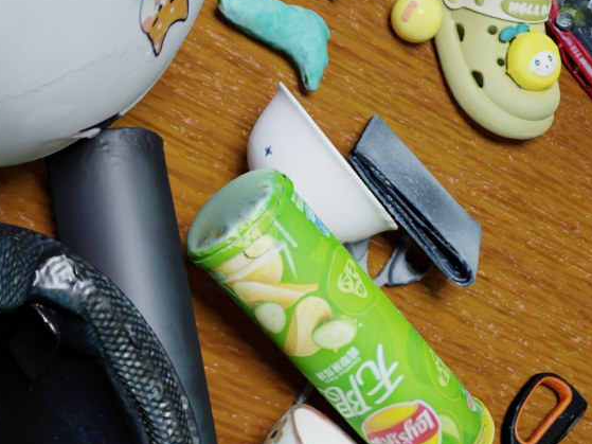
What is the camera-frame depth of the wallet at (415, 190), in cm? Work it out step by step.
Edges: (378, 116), (415, 280)
Physical size across the view ≈ 11.7 cm
Size in the image = √((415 − 378)² + (280 − 116)²) = 168 px
Focal length ≈ 970 px
Depth = focal length × physical size / size in the image = 970 × 11.7 / 168 = 67.6 cm
